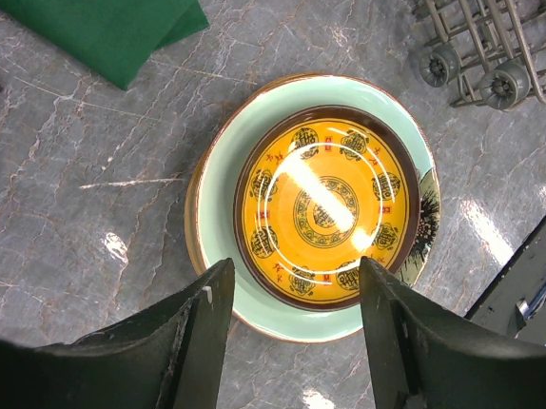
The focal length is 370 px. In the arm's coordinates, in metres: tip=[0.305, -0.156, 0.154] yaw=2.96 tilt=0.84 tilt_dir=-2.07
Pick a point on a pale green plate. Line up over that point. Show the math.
Pale green plate: at (219, 208)
Going straight down, the gripper lands at: (245, 232)
Offset right in the image ≈ -0.016 m
Offset up in the image ≈ 0.015 m
Image right, in the arm's axes = (cos(yaw), sin(yaw)) = (cos(2.96), sin(2.96)) = (-0.984, 0.181)
Image up, in the arm's axes = (-sin(yaw), cos(yaw)) = (-0.181, -0.984)
Move = offset right × image right + offset up × image up = -0.016 × (-0.984, 0.181) + 0.015 × (-0.181, -0.984) = (0.013, -0.018) m
Target = tip + move = (0.305, -0.156) + (0.013, -0.018) = (0.318, -0.174) m
Length of the move = √(0.013² + (-0.018)²) = 0.022 m
Lined up already (within 0.02 m)? 0.022 ≥ 0.02, so no
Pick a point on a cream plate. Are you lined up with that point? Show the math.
Cream plate: at (189, 216)
Going straight down, the gripper lands at: (245, 232)
Offset right in the image ≈ -0.035 m
Offset up in the image ≈ 0.011 m
Image right, in the arm's axes = (cos(yaw), sin(yaw)) = (cos(2.96), sin(2.96)) = (-0.984, 0.181)
Image up, in the arm's axes = (-sin(yaw), cos(yaw)) = (-0.181, -0.984)
Move = offset right × image right + offset up × image up = -0.035 × (-0.984, 0.181) + 0.011 × (-0.181, -0.984) = (0.032, -0.017) m
Target = tip + move = (0.305, -0.156) + (0.032, -0.017) = (0.337, -0.173) m
Length of the move = √(0.032² + (-0.017)²) = 0.036 m
Lined up (within 0.02 m)? 0.036 ≥ 0.02, so no
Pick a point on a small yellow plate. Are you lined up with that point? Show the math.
Small yellow plate: at (323, 204)
Going straight down, the gripper lands at: (245, 232)
Offset right in the image ≈ 0.063 m
Offset up in the image ≈ 0.017 m
Image right, in the arm's axes = (cos(yaw), sin(yaw)) = (cos(2.96), sin(2.96)) = (-0.984, 0.181)
Image up, in the arm's axes = (-sin(yaw), cos(yaw)) = (-0.181, -0.984)
Move = offset right × image right + offset up × image up = 0.063 × (-0.984, 0.181) + 0.017 × (-0.181, -0.984) = (-0.065, -0.005) m
Target = tip + move = (0.305, -0.156) + (-0.065, -0.005) = (0.240, -0.161) m
Length of the move = √((-0.065)² + (-0.005)²) = 0.065 m
Lined up (within 0.02 m)? 0.065 ≥ 0.02, so no
